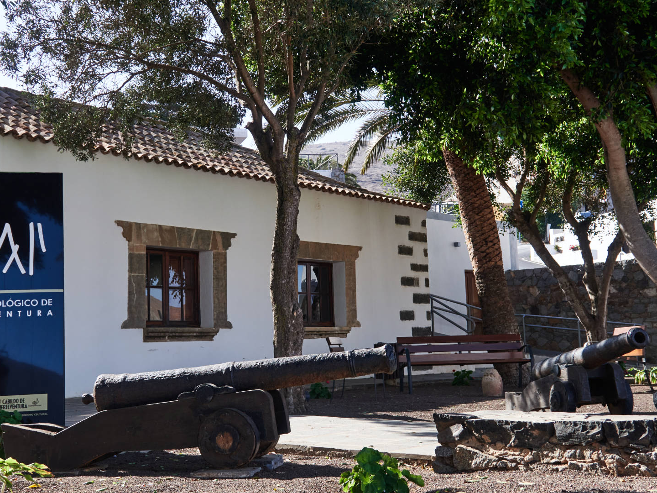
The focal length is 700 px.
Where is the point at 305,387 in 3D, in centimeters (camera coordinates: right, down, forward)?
(-29, 183, 910)

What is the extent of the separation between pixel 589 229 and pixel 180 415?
1273cm

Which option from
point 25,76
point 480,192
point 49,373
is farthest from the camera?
point 480,192

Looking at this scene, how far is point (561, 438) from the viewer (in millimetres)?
4019

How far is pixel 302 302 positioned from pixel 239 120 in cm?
355

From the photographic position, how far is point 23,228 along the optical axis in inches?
195

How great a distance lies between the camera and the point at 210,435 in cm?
399

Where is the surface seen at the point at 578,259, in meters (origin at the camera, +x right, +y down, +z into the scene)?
(7.81, 0.39, 22.06)

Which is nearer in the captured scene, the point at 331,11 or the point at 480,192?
the point at 331,11

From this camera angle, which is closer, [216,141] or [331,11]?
[331,11]

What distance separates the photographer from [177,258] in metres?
9.84

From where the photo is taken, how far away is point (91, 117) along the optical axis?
822cm

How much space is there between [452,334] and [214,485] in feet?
39.3

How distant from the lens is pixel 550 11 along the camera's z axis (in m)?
6.46

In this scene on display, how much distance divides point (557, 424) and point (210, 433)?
1989mm

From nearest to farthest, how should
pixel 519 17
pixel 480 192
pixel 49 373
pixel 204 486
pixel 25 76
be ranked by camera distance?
pixel 204 486 → pixel 49 373 → pixel 519 17 → pixel 25 76 → pixel 480 192

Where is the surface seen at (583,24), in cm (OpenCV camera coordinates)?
(259, -226, 718)

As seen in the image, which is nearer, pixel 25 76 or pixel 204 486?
pixel 204 486

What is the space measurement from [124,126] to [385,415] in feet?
15.4

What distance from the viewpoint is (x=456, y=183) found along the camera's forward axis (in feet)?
36.2

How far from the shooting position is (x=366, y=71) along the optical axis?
962cm

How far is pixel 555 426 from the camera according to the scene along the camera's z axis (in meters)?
4.05

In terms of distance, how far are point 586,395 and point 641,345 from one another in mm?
713
